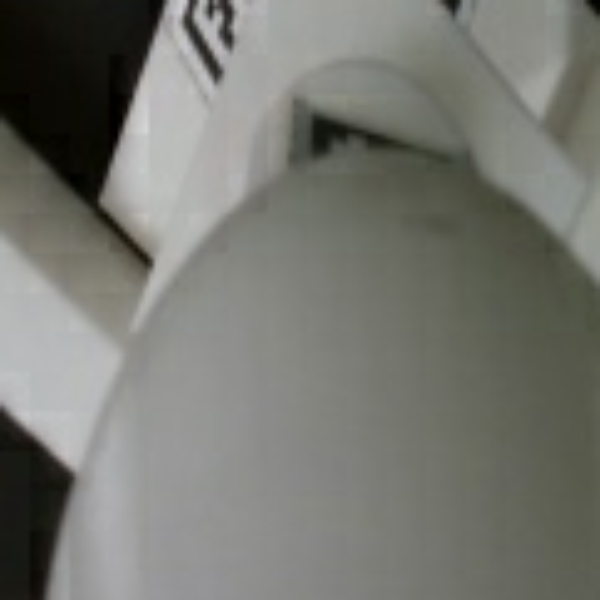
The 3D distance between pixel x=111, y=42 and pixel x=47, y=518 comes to 3.0 inches.
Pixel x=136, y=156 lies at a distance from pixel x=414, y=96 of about 3.3 inches.
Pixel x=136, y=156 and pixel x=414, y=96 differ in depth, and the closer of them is pixel x=414, y=96.
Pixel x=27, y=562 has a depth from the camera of 8.6 inches.
